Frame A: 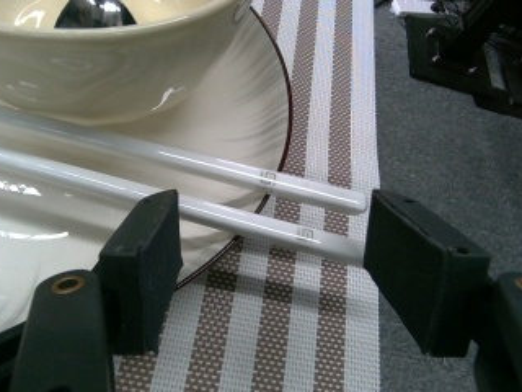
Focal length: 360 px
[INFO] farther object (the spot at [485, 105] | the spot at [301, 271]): The spot at [485, 105]
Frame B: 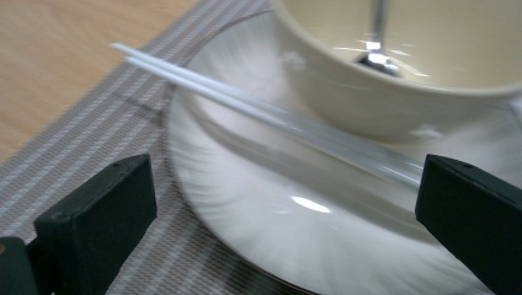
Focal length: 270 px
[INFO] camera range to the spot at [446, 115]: 9.3 centimetres
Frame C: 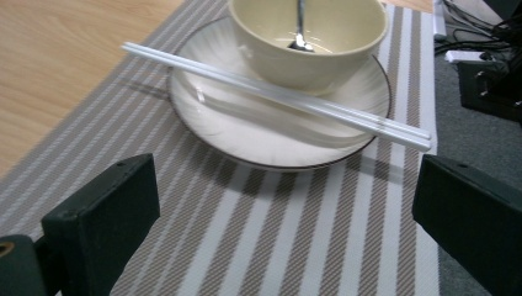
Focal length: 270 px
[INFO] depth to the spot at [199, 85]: 23.3 centimetres
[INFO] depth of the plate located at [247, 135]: 21.3 centimetres
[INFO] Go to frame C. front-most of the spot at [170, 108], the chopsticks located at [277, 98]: The chopsticks located at [277, 98]
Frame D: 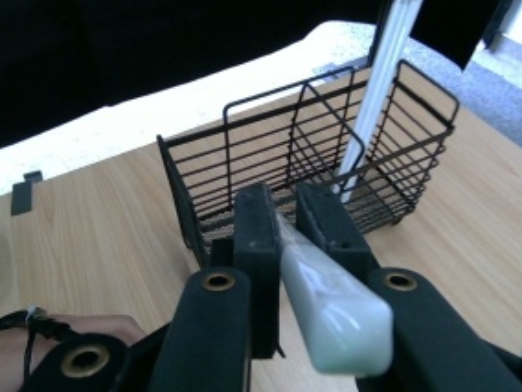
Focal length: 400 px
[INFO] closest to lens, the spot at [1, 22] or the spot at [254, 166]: The spot at [254, 166]
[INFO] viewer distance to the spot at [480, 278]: 35.5 centimetres
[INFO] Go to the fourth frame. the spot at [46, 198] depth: 42.1 centimetres
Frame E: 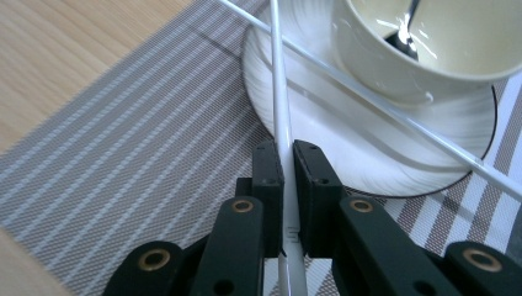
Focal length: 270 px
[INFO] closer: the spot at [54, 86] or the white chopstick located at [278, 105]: The white chopstick located at [278, 105]
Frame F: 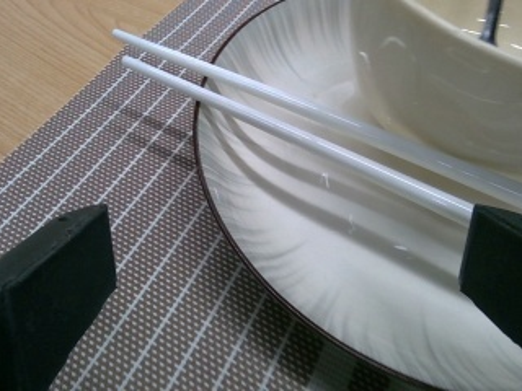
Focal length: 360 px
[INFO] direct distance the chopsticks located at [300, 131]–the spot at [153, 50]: 8.3 centimetres
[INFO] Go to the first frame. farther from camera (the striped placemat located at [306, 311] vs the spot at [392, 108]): The spot at [392, 108]
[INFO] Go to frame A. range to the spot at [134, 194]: 12.1 centimetres
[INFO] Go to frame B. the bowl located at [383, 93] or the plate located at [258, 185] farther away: The plate
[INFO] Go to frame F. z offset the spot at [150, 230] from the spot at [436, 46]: 4.6 centimetres
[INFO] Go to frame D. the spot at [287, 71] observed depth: 165.2 centimetres
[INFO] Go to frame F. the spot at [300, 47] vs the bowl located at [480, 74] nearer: The bowl located at [480, 74]
